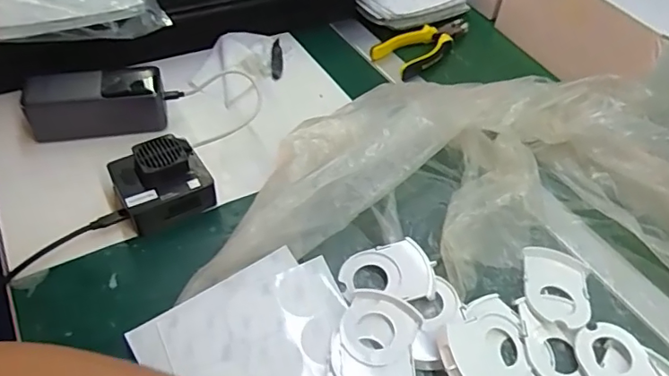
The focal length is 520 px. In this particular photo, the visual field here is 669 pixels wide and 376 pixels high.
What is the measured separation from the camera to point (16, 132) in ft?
1.730

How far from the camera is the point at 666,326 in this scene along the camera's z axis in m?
0.432

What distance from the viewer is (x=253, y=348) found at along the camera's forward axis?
0.389 m

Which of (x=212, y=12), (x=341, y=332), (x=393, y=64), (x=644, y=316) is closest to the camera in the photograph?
(x=341, y=332)

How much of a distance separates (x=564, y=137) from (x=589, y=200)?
73mm

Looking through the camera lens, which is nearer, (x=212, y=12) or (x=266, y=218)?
(x=266, y=218)

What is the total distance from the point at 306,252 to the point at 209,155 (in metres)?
0.148

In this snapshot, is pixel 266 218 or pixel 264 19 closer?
pixel 266 218

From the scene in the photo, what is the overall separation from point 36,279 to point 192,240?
12.6 centimetres

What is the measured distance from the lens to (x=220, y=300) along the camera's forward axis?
1.339 ft

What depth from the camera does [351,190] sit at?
1.545ft

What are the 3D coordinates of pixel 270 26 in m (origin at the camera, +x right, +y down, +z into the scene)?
(-0.082, -0.207, 0.663)

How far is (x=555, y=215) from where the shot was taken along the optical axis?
0.502 metres

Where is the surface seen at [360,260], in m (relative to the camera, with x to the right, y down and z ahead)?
(0.022, 0.063, 0.452)

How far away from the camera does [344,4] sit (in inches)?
27.42

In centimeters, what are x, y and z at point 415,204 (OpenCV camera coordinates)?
(7.9, 1.6, 50.1)

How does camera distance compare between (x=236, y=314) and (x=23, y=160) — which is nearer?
(x=236, y=314)

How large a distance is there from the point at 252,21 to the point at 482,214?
1.239ft

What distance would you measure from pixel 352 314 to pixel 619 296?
23.5 cm

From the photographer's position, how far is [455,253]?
44.9 cm

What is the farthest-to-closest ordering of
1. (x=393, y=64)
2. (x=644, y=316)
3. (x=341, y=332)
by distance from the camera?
(x=393, y=64) > (x=644, y=316) > (x=341, y=332)

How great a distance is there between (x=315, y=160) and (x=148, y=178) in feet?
0.482

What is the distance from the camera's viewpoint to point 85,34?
0.520 meters
